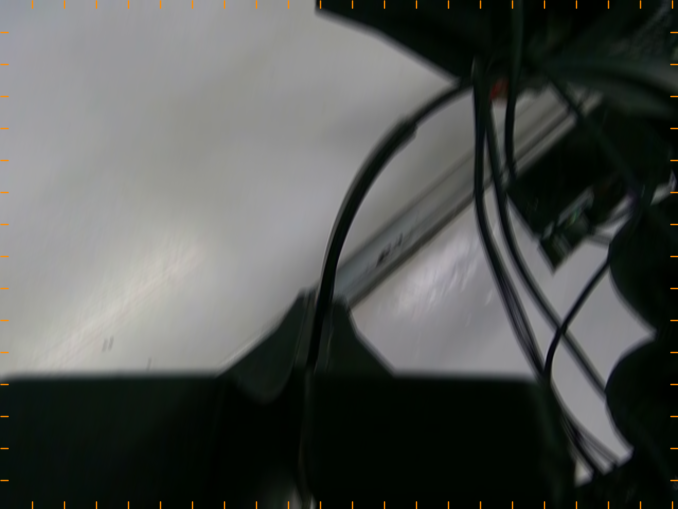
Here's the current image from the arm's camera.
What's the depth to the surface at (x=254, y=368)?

82 millimeters

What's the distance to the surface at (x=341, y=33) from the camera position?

436 millimeters

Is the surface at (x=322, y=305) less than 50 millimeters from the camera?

No

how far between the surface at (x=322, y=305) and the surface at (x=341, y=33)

397 millimeters

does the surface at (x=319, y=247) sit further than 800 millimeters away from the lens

No

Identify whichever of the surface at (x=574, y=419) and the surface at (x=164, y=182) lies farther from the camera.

The surface at (x=574, y=419)

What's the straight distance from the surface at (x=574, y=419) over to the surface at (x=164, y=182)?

530 millimeters

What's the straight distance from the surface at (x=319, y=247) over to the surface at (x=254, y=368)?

348 millimeters

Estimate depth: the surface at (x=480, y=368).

461 millimeters

